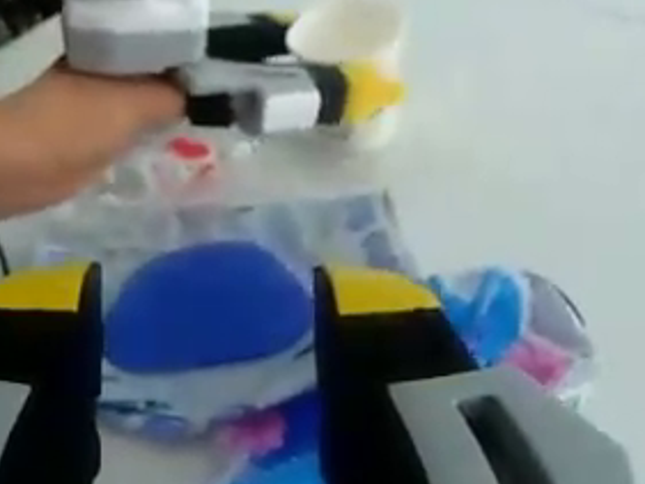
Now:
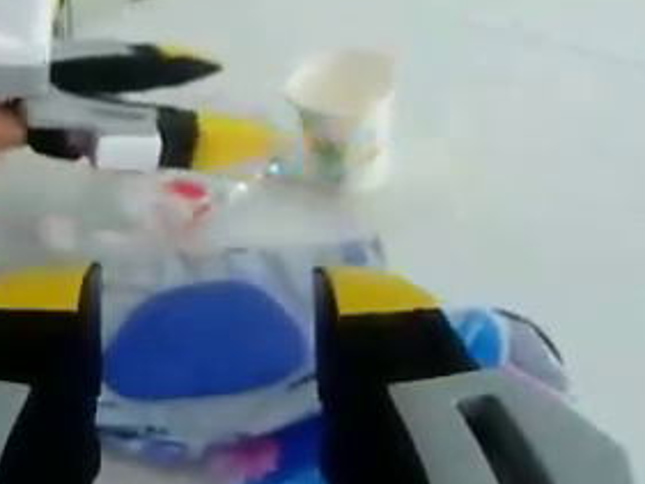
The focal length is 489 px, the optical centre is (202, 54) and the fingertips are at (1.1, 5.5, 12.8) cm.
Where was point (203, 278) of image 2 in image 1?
[206, 239]
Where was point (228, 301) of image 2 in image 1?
[232, 263]
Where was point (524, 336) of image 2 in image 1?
[546, 297]
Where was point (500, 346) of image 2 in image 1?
[519, 310]
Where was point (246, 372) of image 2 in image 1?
[251, 339]
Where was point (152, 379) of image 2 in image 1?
[153, 349]
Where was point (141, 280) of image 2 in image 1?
[142, 244]
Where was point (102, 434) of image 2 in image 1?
[102, 416]
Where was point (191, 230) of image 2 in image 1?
[194, 190]
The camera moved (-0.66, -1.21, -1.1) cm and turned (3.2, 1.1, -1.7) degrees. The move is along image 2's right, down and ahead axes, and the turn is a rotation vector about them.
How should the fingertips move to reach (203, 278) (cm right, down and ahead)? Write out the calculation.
Match in image 1: (206, 239)
Lens distortion: too large to triangulate
Depth ≈ 26.5 cm
Right of the camera ≈ 0.0 cm
Down from the camera ≈ 13.2 cm
From the fingertips = (right, down, depth) - fingertips = (0.0, 13.2, 26.5) - (1.1, 5.5, 12.8) = (-1.1, 7.7, 13.7) cm
Between the fingers? no
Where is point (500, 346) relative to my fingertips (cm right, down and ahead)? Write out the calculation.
Match in image 1: (519, 310)
Lens distortion: too large to triangulate
Depth ≈ 14.1 cm
Right of the camera ≈ 11.8 cm
Down from the camera ≈ 11.6 cm
From the fingertips = (right, down, depth) - fingertips = (11.8, 11.6, 14.1) - (1.1, 5.5, 12.8) = (10.7, 6.1, 1.3) cm
Between the fingers? no
